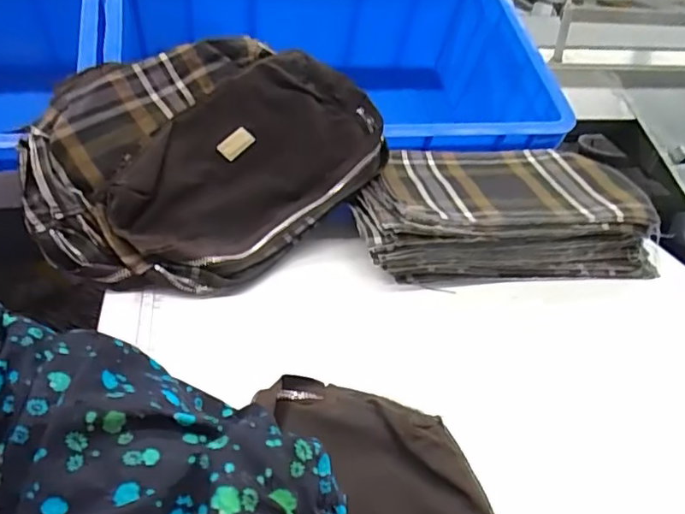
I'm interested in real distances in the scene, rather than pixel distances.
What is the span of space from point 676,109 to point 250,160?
89.8 centimetres

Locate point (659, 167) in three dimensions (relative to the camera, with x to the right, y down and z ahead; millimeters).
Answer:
(539, -152, 964)

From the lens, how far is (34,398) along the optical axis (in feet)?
0.811

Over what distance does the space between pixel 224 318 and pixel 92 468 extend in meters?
0.243

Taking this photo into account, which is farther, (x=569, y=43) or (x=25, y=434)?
(x=569, y=43)

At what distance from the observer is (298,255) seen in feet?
1.689

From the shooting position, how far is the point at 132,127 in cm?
51.1

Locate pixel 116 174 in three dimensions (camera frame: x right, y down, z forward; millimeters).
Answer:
(-193, -70, 482)

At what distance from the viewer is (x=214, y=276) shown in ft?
1.508

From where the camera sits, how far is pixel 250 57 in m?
0.545

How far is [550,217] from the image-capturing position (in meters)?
0.516

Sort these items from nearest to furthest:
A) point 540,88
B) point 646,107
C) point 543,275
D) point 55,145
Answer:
point 55,145
point 543,275
point 540,88
point 646,107

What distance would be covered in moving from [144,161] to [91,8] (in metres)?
0.271

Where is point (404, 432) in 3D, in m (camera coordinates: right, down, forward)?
(0.038, 0.106, 0.339)

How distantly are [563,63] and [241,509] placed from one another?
3.481 feet

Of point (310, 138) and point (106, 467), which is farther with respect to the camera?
point (310, 138)

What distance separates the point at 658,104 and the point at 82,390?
3.675ft

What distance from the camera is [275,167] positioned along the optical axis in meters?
0.532

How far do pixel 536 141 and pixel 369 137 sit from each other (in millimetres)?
224

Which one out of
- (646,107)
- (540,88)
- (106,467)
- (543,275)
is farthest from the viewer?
(646,107)

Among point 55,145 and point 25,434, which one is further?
point 55,145

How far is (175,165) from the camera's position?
51.4cm

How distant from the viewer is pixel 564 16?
1.047m
